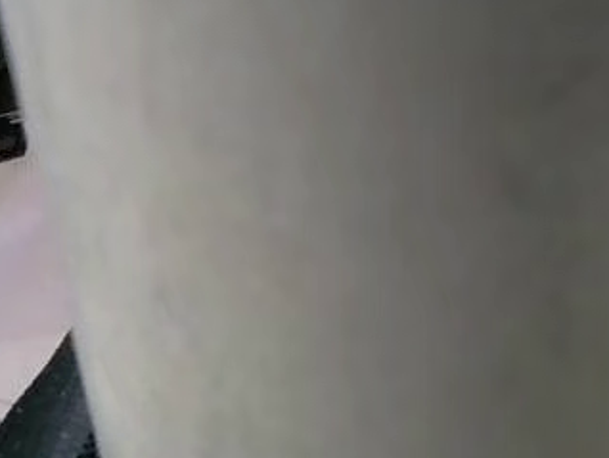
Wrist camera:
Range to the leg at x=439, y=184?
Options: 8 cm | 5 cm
5 cm
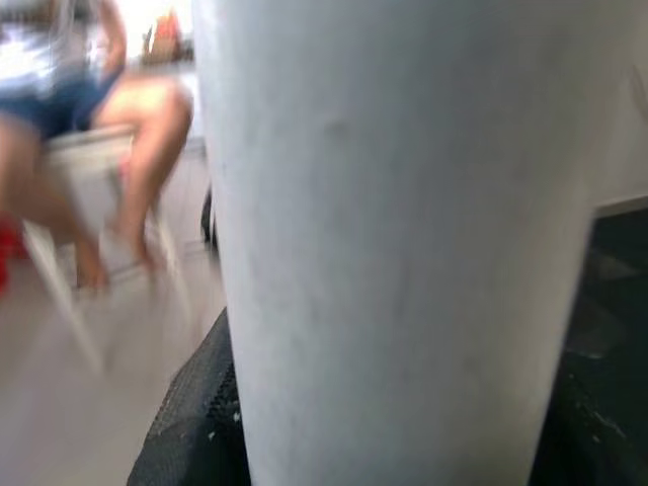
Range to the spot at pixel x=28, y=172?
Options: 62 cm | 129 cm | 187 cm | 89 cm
89 cm
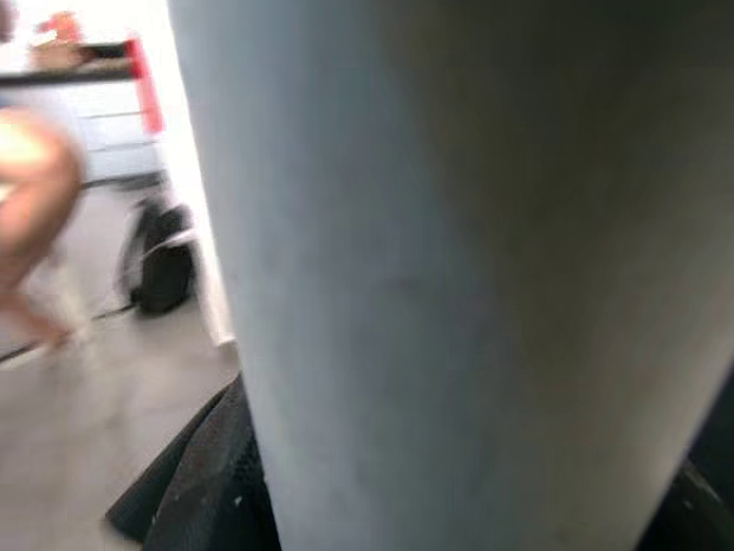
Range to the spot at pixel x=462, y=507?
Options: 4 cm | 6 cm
6 cm
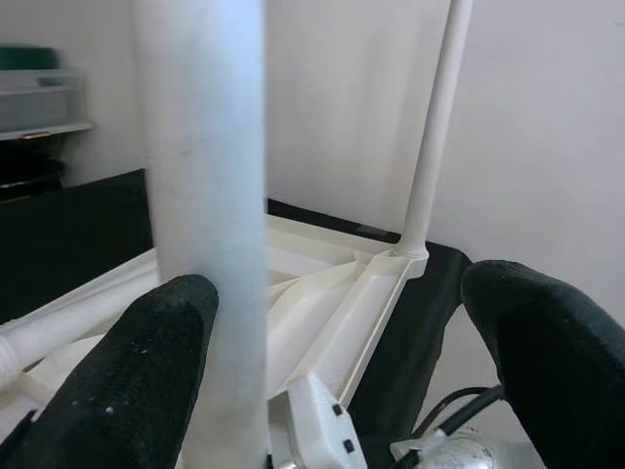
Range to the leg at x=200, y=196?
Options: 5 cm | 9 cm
9 cm
